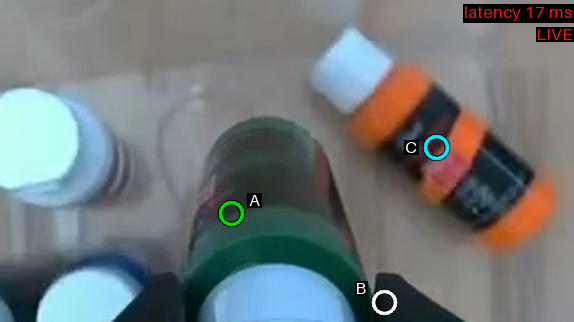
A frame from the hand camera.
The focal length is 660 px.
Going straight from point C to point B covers 151 millimeters.
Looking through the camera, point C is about 241 millimeters away.
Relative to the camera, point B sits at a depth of 97 millimeters.
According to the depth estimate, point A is 106 millimeters from the camera.
